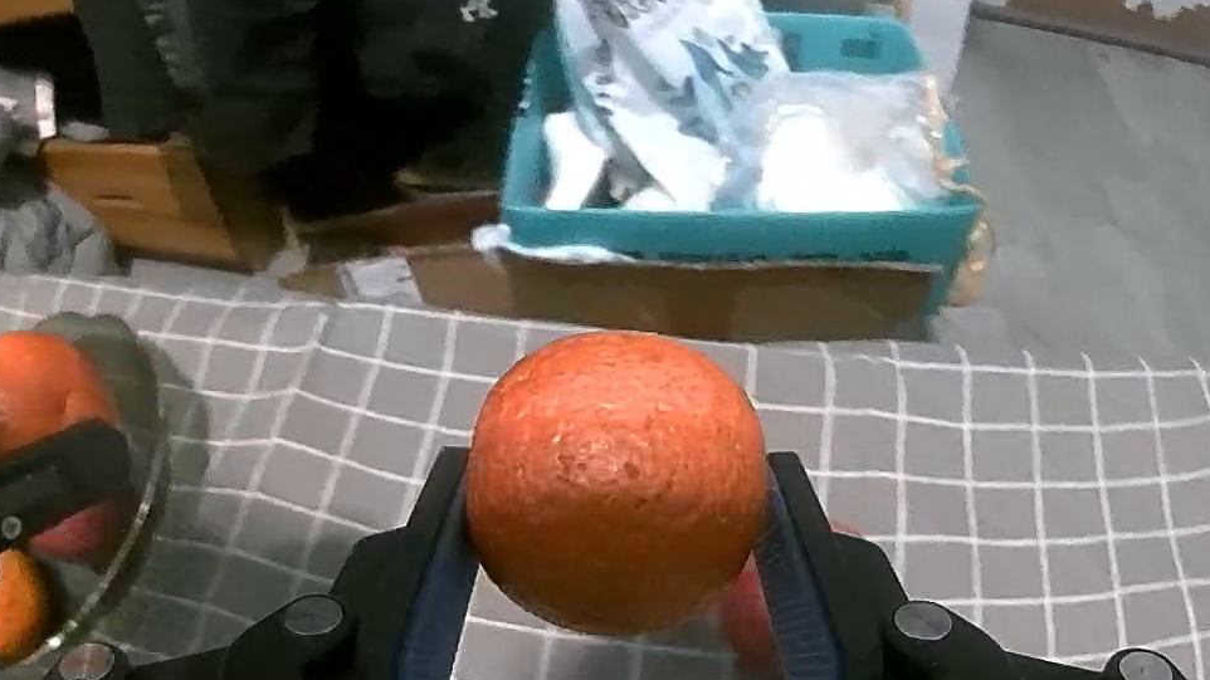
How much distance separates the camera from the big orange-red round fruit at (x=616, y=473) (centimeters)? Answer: 9.1 cm.
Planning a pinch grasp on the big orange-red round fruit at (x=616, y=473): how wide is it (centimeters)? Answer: 4.0 cm.
